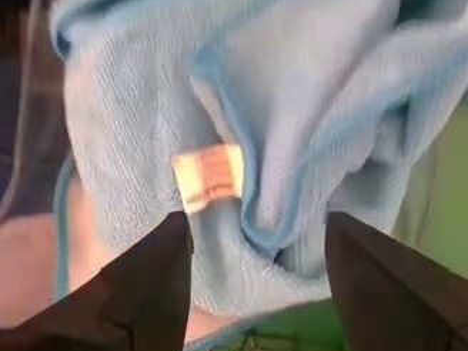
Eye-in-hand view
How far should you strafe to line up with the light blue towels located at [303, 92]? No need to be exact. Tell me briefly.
About 20 mm right.

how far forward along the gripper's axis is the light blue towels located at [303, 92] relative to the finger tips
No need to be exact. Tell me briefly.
Looks like 64 mm.

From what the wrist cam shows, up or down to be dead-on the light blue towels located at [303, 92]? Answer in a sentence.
Head up to aim at the light blue towels located at [303, 92].

